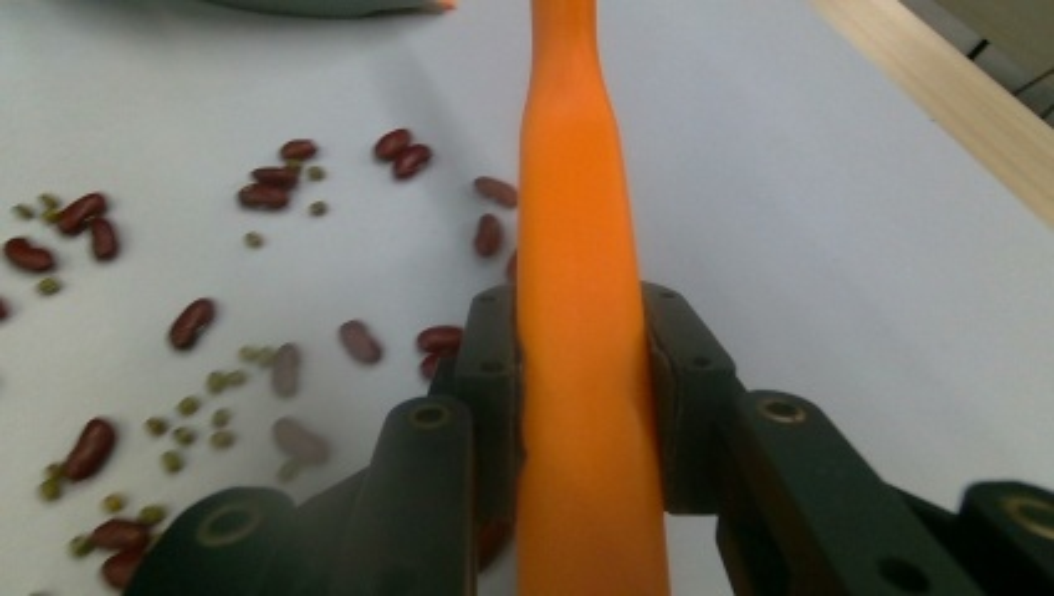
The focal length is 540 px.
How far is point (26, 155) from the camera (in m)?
0.169
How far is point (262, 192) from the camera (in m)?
0.171
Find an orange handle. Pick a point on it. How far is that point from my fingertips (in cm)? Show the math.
Where the fingertips would meet: at (569, 328), depth ≈ 11.2 cm
Orange handle: at (590, 540), depth ≈ 7.2 cm
Ahead = object depth - fingertip depth = 7.2 - 11.2 = -4.0 cm
Right of the fingertips ≈ 0.0 cm
Down from the fingertips ≈ 2.6 cm
Straight-line distance = sqrt(ahead^2 + right^2 + down^2) = sqrt((-4.0)^2 + 0.0^2 + 2.6^2) = 4.8 cm
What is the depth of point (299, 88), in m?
0.199
